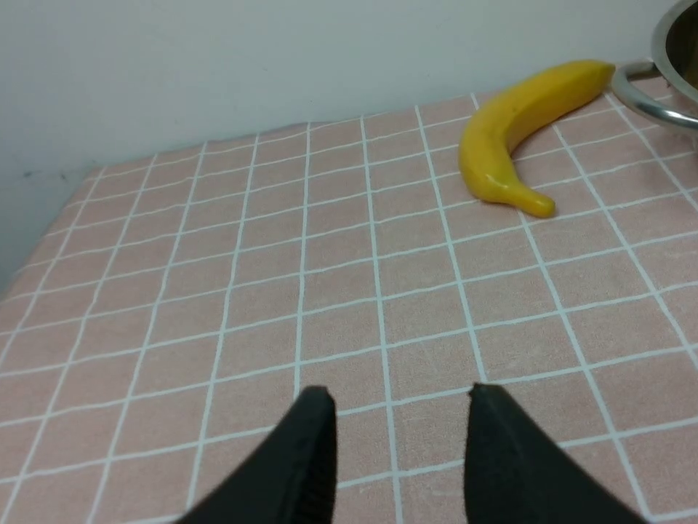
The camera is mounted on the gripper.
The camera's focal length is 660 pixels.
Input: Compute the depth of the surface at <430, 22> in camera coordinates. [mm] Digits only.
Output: 501
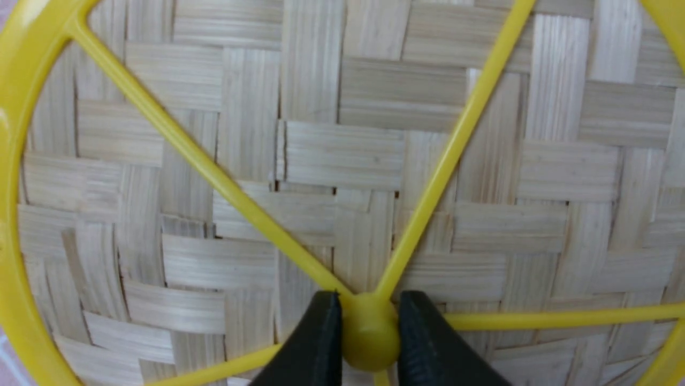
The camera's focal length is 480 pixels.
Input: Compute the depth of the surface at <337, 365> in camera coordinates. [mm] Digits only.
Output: 102
